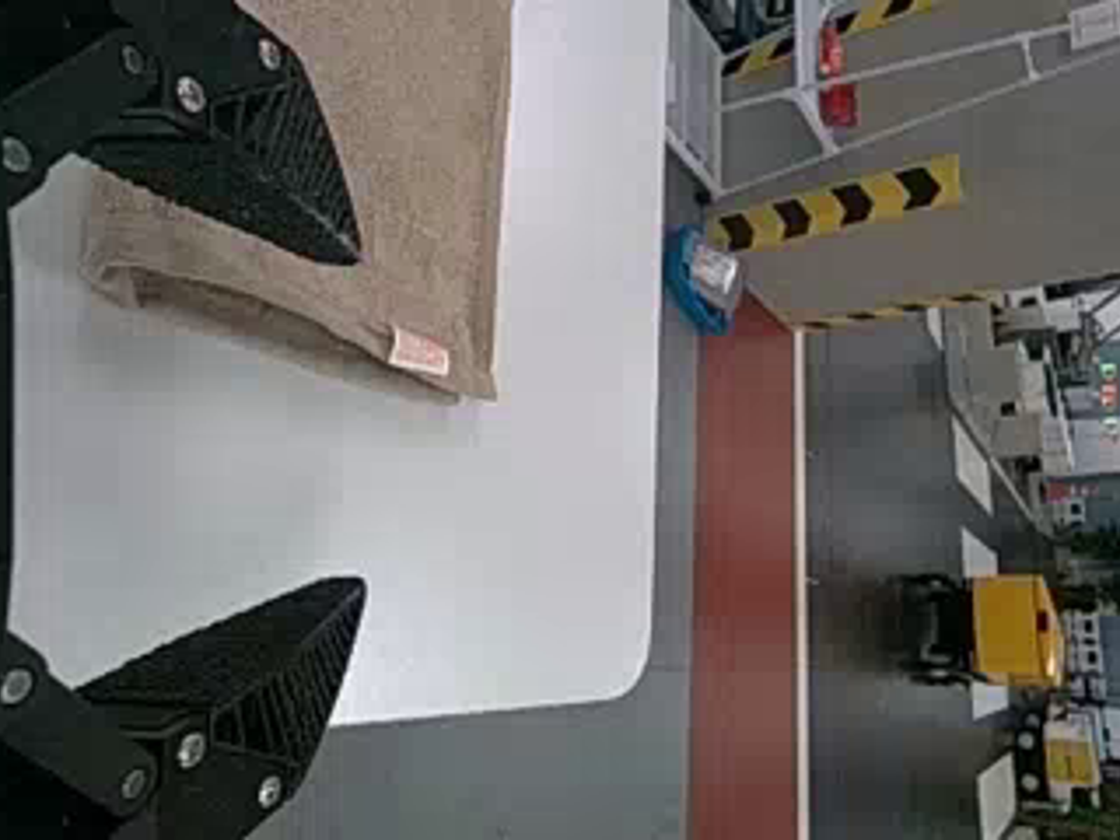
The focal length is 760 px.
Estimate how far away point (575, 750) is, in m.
1.64
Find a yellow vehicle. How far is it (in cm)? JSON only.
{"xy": [985, 635], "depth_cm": 411.7}
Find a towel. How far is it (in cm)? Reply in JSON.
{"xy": [407, 61], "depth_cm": 32.5}
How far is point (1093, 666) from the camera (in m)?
11.95
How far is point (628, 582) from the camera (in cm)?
44.4
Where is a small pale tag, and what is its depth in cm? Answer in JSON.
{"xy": [418, 355], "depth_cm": 28.8}
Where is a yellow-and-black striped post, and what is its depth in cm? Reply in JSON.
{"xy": [880, 197], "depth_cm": 218.5}
